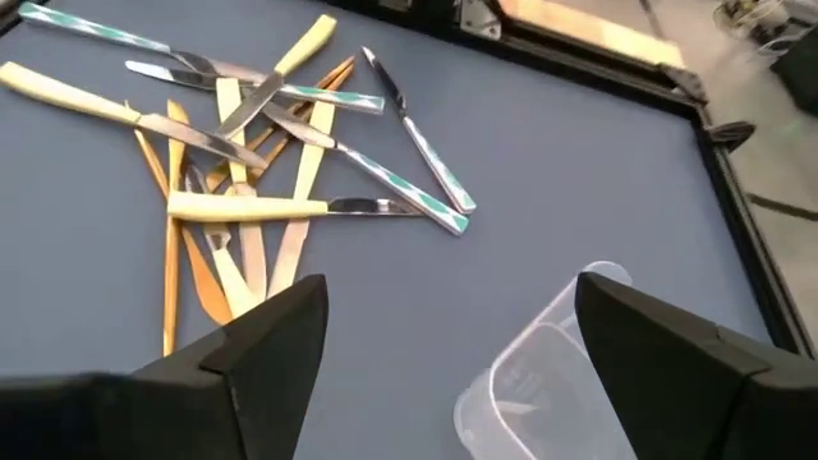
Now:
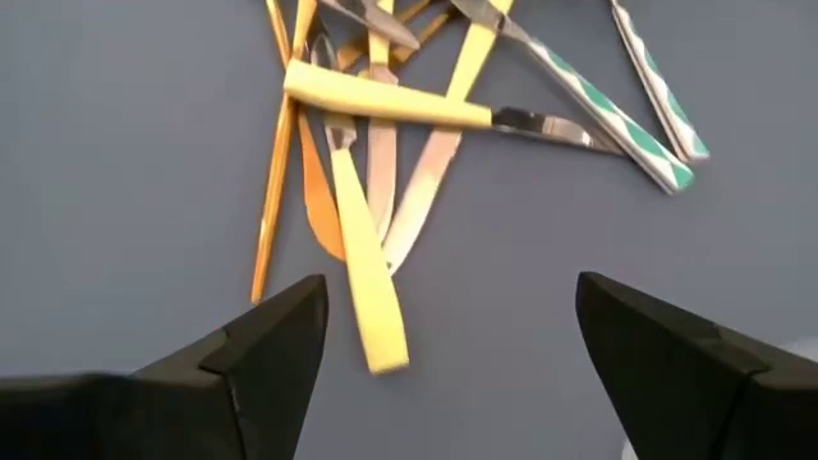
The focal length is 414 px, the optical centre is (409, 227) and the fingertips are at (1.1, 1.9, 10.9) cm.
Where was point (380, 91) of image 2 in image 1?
[244, 202]
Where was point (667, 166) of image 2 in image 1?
[450, 218]
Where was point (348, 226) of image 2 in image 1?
[234, 303]
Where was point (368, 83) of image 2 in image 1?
[234, 198]
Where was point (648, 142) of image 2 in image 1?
[435, 204]
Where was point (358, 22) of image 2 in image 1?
[220, 155]
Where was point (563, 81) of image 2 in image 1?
[374, 174]
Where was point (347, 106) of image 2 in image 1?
[220, 217]
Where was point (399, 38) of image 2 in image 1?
[253, 162]
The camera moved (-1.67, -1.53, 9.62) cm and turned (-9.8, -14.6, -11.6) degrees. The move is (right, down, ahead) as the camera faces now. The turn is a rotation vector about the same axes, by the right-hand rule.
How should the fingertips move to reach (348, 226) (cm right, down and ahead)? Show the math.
Same point in image 1: (234, 303)
Lens distortion: small
Corrected for the turn = (234, 303) rotated by (9.8, 14.6, 11.6) degrees = (345, 205)
Disparity in y = 205 − 226 = -21 px
Pixels from centre = 205 − 227 = -22 px
Depth = (focal length × move down − pixels from centre × move ahead) ÷ disparity = (414 × (-1.53) − (-22) × 9.62) ÷ (-21) = (-633.42 − (-211.64)) ÷ (-21) = -421.78 ÷ (-21) = 20.1 cm
Right of the camera = (x − centre x) × depth ÷ focal length = (348 − 409) × 20.1 ÷ 414 = -3.0 cm
Down from the camera = (y − centre y) × depth ÷ focal length = (226 − 227) × 20.1 ÷ 414 = 0.0 cm
Offset = (right, down, depth) − fingertips = (-3.0, 0.0, 20.1) − (1.1, 1.9, 10.9) = (-4.1, -1.9, 9.2) cm
Is that point where the fingertips would close? no
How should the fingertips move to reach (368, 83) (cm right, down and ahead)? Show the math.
Same point in image 1: (234, 198)
Lens distortion: small
Corrected for the turn = (234, 198) rotated by (9.8, 14.6, 11.6) degrees = (360, 107)
Disparity in y = 107 − 83 = 24 px
Pixels from centre = 107 − 227 = -120 px
Depth = (focal length × move down − pixels from centre × move ahead) ÷ disparity = (414 × (-1.53) − (-120) × 9.62) ÷ 24 = (-633.42 − (-1154.4)) ÷ 24 = 520.98 ÷ 24 = 21.7 cm
Right of the camera = (x − centre x) × depth ÷ focal length = (368 − 409) × 21.7 ÷ 414 = -2.1 cm
Down from the camera = (y − centre y) × depth ÷ focal length = (83 − 227) × 21.7 ÷ 414 = -7.5 cm
Offset = (right, down, depth) − fingertips = (-2.1, -7.5, 21.7) − (1.1, 1.9, 10.9) = (-3.2, -9.4, 10.8) cm
Is that point where the fingertips would close? no
